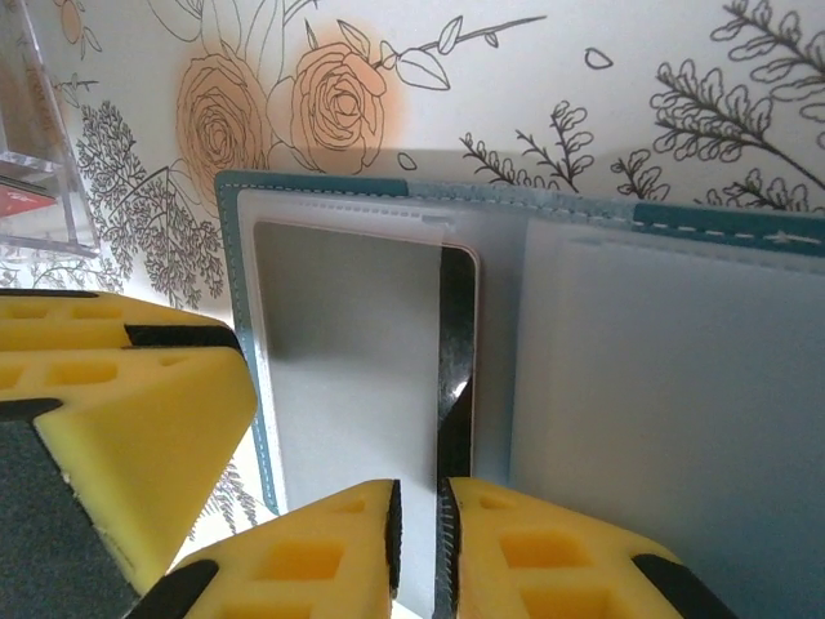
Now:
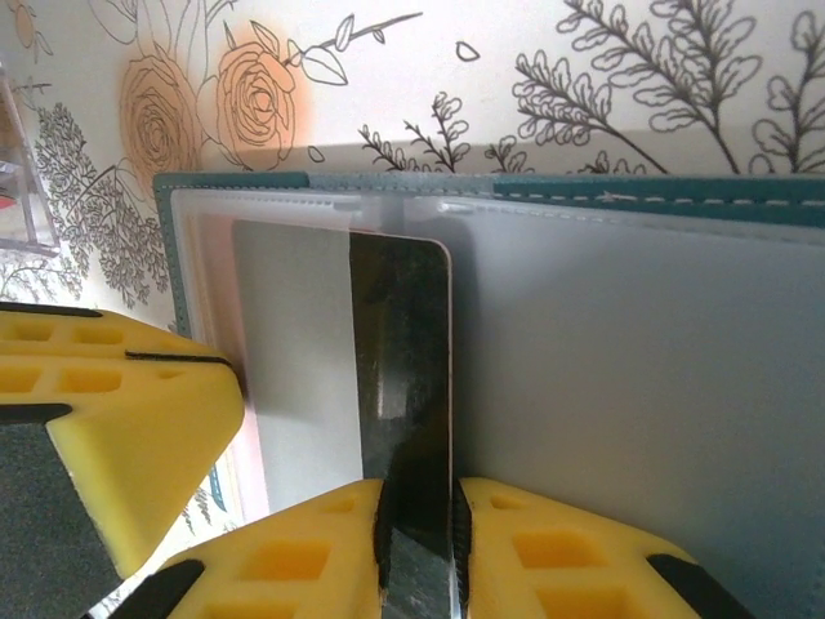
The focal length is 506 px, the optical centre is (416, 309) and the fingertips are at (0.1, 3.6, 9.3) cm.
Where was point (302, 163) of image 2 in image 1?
[389, 170]
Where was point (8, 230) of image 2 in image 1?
[43, 229]
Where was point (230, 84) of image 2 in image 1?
[308, 86]
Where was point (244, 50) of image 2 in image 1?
[327, 51]
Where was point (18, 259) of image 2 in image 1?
[52, 259]
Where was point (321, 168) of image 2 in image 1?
[412, 176]
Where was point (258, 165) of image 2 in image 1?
[337, 170]
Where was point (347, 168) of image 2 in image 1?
[443, 177]
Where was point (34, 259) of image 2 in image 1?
[69, 259]
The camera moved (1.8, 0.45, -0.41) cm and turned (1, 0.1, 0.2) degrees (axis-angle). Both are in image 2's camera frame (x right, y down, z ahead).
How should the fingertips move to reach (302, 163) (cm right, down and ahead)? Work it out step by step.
Match in image 1: (389, 170)
Lens distortion: small
Corrected for the turn = (389, 170) rotated by (-1, -0.1, -0.2) degrees = (388, 180)
Parallax in x = 388 - 302 = 86 px
Pixels from centre = 388 - 416 = -28 px
Depth = (focal length × move right - pixels from centre × move ahead) / parallax = (506 × 1.8 - (-28) × (-0.41)) / 86 = (910.8 - 11.48) / 86 = 899.32 / 86 = 10.5 cm
Right of the camera = (x - centre x) × depth / focal length = (302 - 416) × 10.5 / 506 = -2.4 cm
Down from the camera = (y - centre y) × depth / focal length = (163 - 309) × 10.5 / 506 = -3.0 cm
From the fingertips = (right, down, depth) - fingertips = (-2.4, -3.0, 10.5) - (0.1, 3.6, 9.3) = (-2.5, -6.6, 1.2) cm
Between the fingers? no
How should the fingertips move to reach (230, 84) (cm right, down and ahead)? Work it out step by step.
Match in image 1: (308, 86)
Lens distortion: small
Corrected for the turn = (308, 86) rotated by (-1, -0.1, -0.2) degrees = (307, 97)
Parallax in x = 307 - 230 = 77 px
Pixels from centre = 307 - 416 = -109 px
Depth = (focal length × move right - pixels from centre × move ahead) / parallax = (506 × 1.8 - (-109) × (-0.41)) / 77 = (910.8 - 44.69) / 77 = 866.11 / 77 = 11.2 cm
Right of the camera = (x - centre x) × depth / focal length = (230 - 416) × 11.2 / 506 = -4.1 cm
Down from the camera = (y - centre y) × depth / focal length = (84 - 309) × 11.2 / 506 = -5.0 cm
From the fingertips = (right, down, depth) - fingertips = (-4.1, -5.0, 11.2) - (0.1, 3.6, 9.3) = (-4.2, -8.6, 1.9) cm
Between the fingers? no
